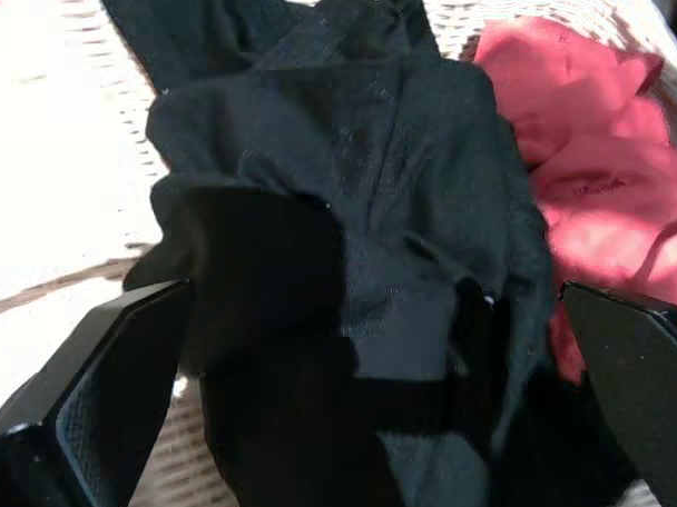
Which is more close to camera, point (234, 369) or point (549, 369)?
point (234, 369)
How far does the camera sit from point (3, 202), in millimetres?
153
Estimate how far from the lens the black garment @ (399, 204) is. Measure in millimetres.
166
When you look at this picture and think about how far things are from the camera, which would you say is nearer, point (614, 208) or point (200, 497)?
point (200, 497)
